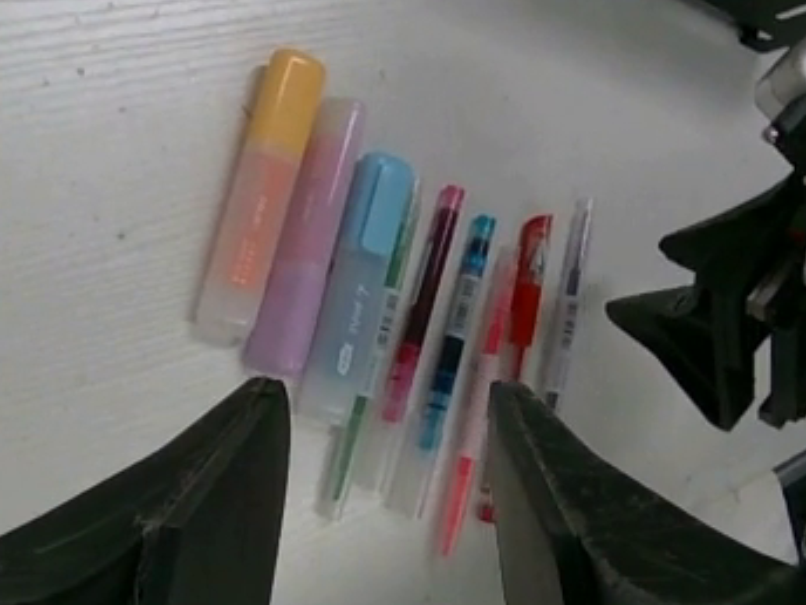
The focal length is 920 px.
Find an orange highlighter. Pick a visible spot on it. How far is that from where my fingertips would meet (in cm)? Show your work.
Where the fingertips would meet: pixel (385, 397), depth: about 14.9 cm
Orange highlighter: pixel (287, 102), depth: about 36.5 cm
Ahead = object depth - fingertip depth = 36.5 - 14.9 = 21.6 cm
Right of the fingertips: about -4.7 cm
Down from the fingertips: about -9.4 cm
Total distance = sqrt(ahead^2 + right^2 + down^2) = sqrt(21.6^2 + (-4.7)^2 + (-9.4)^2) = 24.0 cm
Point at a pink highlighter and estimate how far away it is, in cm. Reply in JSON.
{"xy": [277, 352], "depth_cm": 35.8}
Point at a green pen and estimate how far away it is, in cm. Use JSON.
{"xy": [345, 446], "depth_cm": 38.8}
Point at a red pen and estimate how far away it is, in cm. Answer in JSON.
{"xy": [537, 230], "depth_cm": 44.2}
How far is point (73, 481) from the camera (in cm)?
33.3
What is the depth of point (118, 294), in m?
0.344
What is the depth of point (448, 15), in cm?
42.6
